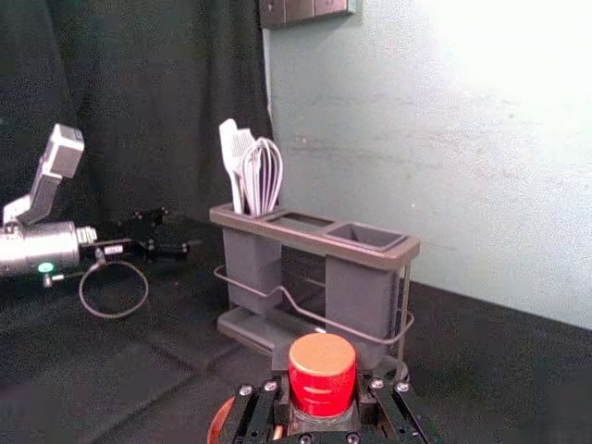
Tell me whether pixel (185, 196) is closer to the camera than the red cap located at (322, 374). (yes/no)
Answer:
No
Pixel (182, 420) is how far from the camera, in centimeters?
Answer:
34 cm
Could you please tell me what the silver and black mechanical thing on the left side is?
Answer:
It appears to be part of a robot arm with a black gripper.
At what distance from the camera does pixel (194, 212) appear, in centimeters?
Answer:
101 cm
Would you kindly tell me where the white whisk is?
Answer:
The white whisk is in the left compartment of the grey holder.
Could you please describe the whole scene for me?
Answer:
A grey utensil holder with white kitchen tools in it stands on a black cloth-covered surface, beside a pale wall and a dark curtain. Part of a silver and black robot arm reaches in from the left. At the bottom, a black gripper is by an object with a round red top.
